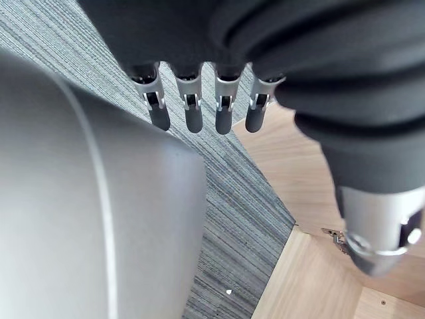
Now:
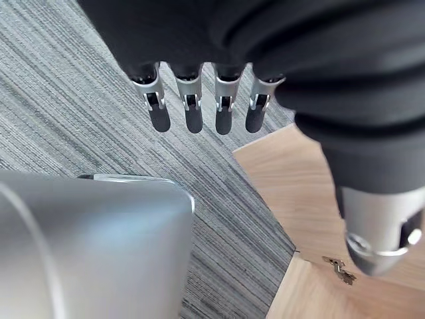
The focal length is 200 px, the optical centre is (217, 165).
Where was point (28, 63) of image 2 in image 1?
[12, 35]
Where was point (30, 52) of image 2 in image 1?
[14, 24]
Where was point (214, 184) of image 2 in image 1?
[213, 160]
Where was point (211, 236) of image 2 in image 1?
[211, 211]
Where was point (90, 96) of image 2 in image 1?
[80, 69]
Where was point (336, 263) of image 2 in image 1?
[335, 234]
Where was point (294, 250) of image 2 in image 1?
[294, 223]
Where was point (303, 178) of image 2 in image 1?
[304, 149]
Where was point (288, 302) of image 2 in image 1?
[288, 272]
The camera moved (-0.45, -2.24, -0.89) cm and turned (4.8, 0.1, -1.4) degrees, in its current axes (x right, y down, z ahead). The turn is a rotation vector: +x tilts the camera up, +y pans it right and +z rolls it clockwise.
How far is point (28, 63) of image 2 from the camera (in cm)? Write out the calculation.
Same point in image 1: (12, 35)
Lens distortion: too large to triangulate
Depth: about 45.0 cm
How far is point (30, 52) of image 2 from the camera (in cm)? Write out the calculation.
Same point in image 1: (14, 24)
Lens distortion: too large to triangulate
Depth: about 45.5 cm
